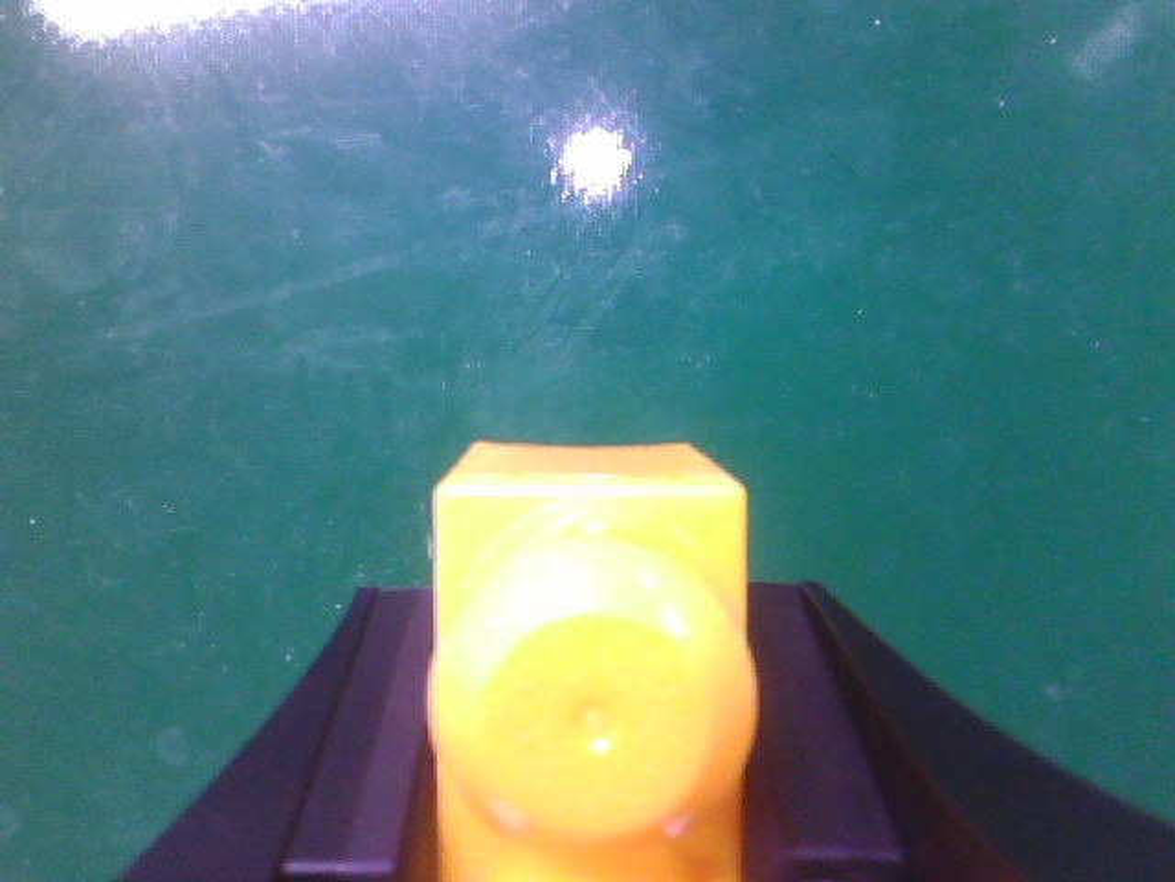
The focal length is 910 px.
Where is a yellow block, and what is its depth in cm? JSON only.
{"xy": [593, 684], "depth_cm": 7.7}
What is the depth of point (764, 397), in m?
0.234
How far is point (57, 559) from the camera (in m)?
0.225
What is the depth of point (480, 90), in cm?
23.8
